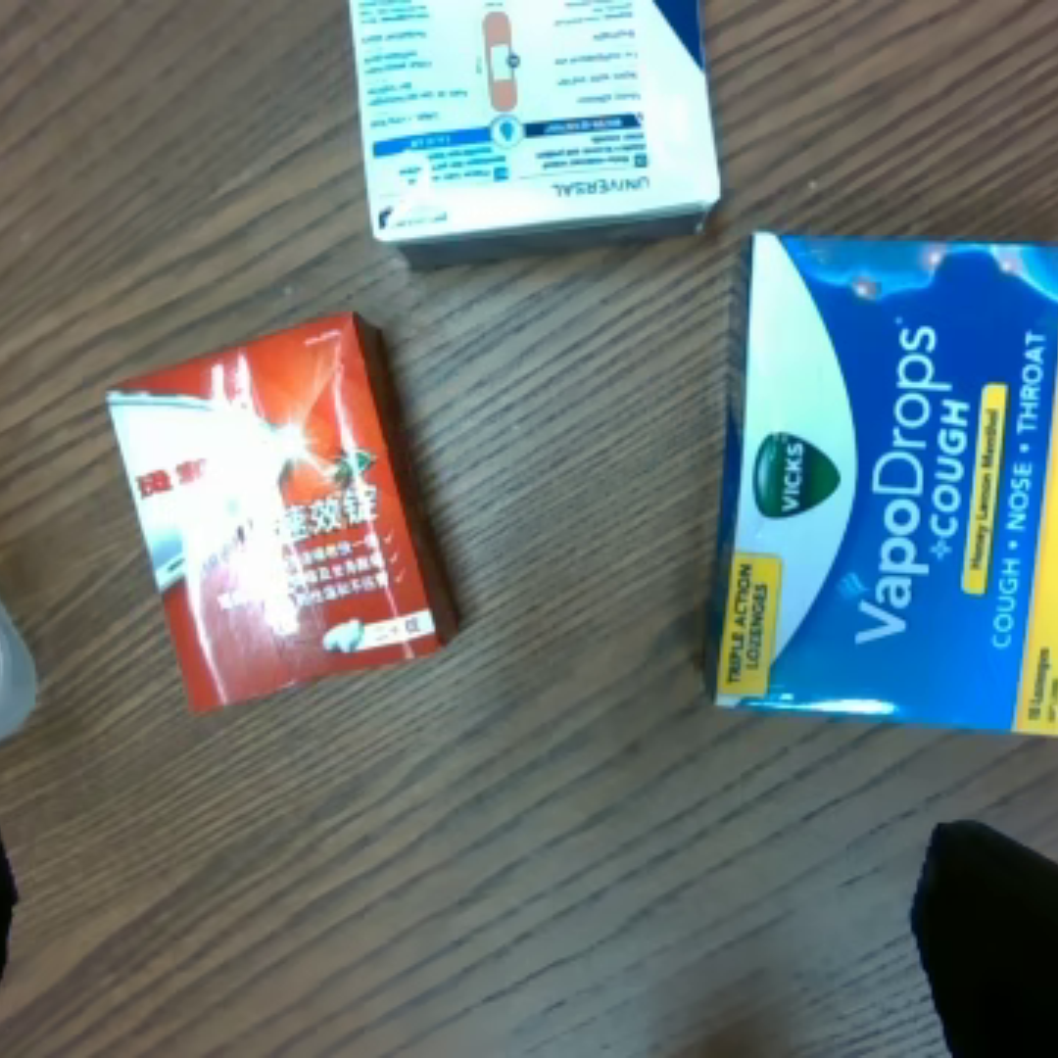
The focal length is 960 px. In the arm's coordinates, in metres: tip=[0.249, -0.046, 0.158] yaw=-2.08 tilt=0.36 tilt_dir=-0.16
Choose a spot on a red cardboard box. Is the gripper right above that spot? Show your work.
Red cardboard box: at (298, 574)
Going straight down, the gripper lands at: (532, 596)
Error right in the picture ≈ -0.057 m
Error up in the picture ≈ 0.009 m
Picture right, in the arm's axes = (cos(yaw), sin(yaw)) = (cos(-2.08), sin(-2.08)) = (-0.487, -0.873)
Picture up, in the arm's axes = (-sin(yaw), cos(yaw)) = (0.873, -0.487)
Move = error right × picture right + error up × picture up = -0.057 × (-0.487, -0.873) + 0.009 × (0.873, -0.487) = (0.036, 0.045) m
Target = tip + move = (0.249, -0.046) + (0.036, 0.045) = (0.285, -0.001) m
Distance to move = √(0.036² + 0.045²) = 0.058 m
Lined up (within 0.02 m)? 0.058 ≥ 0.02, so no
